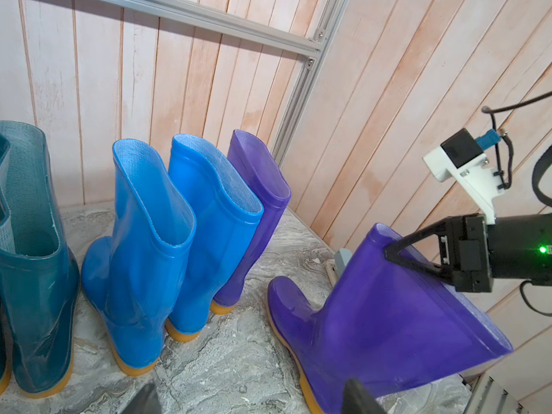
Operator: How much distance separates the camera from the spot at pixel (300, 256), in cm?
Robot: 72.1 cm
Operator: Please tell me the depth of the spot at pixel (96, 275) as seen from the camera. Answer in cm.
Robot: 42.8 cm
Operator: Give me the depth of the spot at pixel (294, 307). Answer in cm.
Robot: 53.1 cm
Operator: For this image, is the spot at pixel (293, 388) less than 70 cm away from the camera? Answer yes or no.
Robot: yes
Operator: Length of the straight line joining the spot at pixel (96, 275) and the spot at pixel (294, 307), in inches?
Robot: 13.2 in
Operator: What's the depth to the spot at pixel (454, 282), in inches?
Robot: 12.0 in
